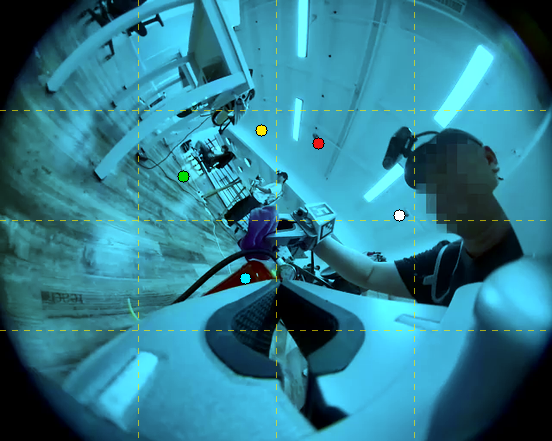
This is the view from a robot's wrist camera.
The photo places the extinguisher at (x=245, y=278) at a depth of 22 centimetres.
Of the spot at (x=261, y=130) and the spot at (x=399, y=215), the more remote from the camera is the spot at (x=261, y=130).
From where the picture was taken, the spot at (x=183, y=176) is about 156 centimetres away.
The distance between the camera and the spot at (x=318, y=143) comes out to 351 centimetres.
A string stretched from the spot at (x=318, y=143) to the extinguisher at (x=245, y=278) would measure 422 centimetres.
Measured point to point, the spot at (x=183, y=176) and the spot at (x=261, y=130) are 488 centimetres apart.
